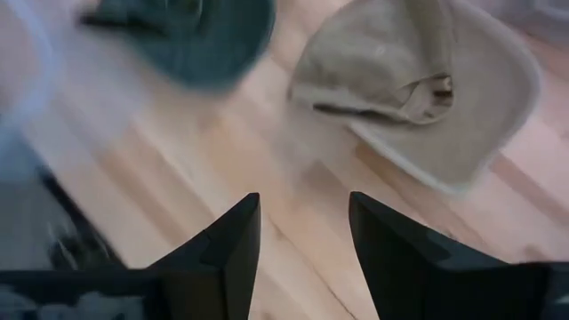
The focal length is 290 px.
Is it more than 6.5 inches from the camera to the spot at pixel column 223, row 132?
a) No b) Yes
b)
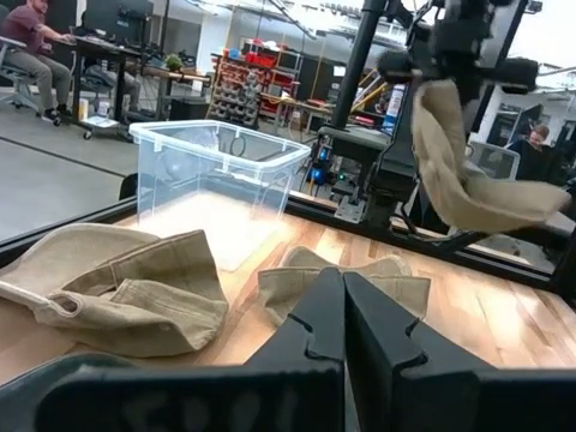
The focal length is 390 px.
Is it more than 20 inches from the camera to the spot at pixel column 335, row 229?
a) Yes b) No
a)
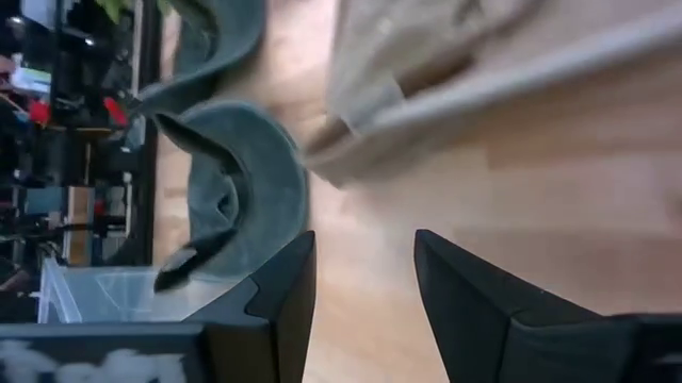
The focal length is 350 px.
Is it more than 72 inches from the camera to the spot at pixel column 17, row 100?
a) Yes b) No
a)
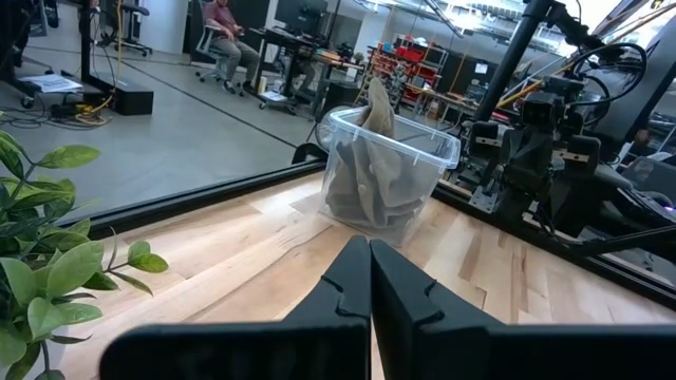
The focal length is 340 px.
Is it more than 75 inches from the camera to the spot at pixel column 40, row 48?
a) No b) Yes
b)
